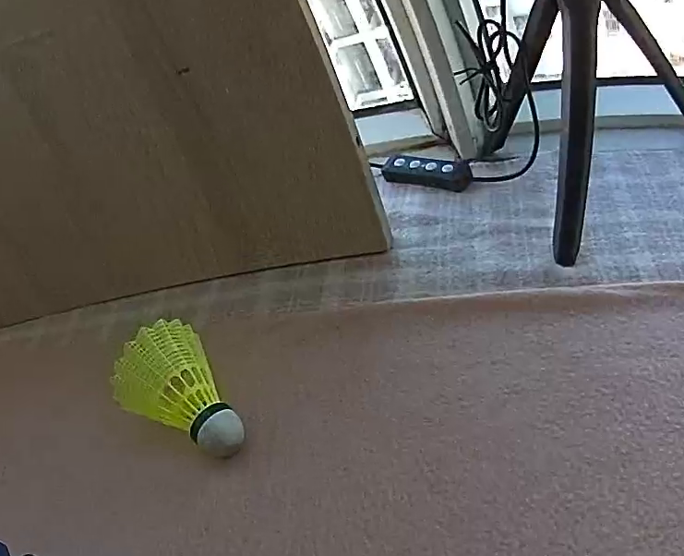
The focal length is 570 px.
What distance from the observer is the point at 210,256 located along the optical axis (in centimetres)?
41.4

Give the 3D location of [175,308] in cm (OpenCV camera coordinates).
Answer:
(-12.1, 2.1, 40.7)

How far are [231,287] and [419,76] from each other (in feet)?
0.710

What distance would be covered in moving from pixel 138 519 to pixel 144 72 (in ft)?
0.916

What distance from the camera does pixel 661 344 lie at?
9.99 inches

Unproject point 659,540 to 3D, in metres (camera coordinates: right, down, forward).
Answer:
(0.132, 0.092, 0.185)

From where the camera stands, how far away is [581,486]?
0.215 metres

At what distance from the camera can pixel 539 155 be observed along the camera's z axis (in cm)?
40.6

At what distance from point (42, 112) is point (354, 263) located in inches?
9.97

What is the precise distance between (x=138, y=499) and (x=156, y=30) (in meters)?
0.288

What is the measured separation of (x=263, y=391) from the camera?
1.029ft

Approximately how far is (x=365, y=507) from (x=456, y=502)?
0.042 m

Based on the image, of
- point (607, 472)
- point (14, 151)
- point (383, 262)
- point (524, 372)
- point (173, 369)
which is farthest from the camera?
point (14, 151)

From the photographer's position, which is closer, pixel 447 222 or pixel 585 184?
pixel 585 184

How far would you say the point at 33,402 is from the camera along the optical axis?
387mm

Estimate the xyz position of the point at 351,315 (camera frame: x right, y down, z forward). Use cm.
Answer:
(0.5, 2.2, 33.6)

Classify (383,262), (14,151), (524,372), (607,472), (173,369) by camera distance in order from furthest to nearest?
1. (14,151)
2. (383,262)
3. (173,369)
4. (524,372)
5. (607,472)

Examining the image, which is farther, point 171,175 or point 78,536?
point 171,175

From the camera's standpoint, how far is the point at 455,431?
254 mm

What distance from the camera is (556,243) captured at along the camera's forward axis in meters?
0.323

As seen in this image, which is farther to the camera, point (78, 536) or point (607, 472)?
point (78, 536)

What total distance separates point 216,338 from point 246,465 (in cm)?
10.7

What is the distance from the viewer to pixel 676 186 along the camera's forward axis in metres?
0.342
